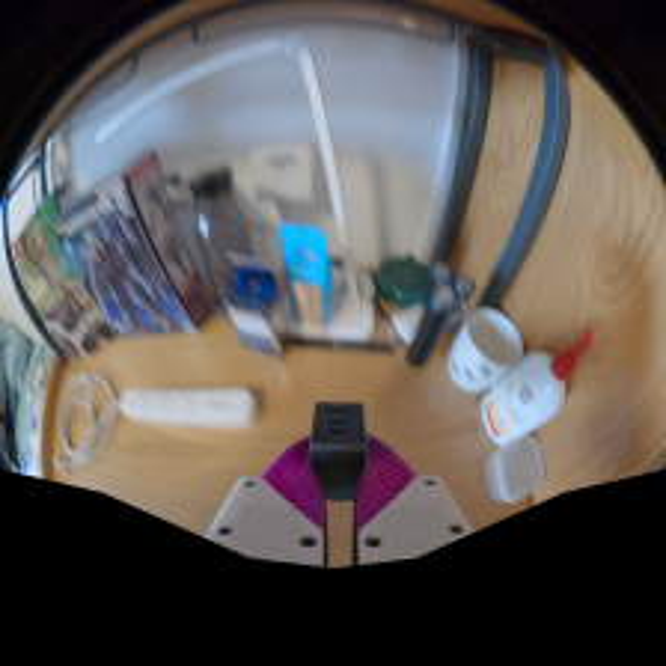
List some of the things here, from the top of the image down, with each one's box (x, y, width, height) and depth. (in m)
1. book: [125, 152, 86, 175], 0.210 m
2. blue box: [279, 223, 54, 101], 0.279 m
3. green round container: [375, 256, 56, 50], 0.431 m
4. white mug: [449, 306, 74, 86], 0.320 m
5. white glue bottle: [482, 330, 110, 116], 0.224 m
6. white power strip: [119, 387, 137, 41], 0.299 m
7. clear plastic container: [485, 434, 59, 68], 0.234 m

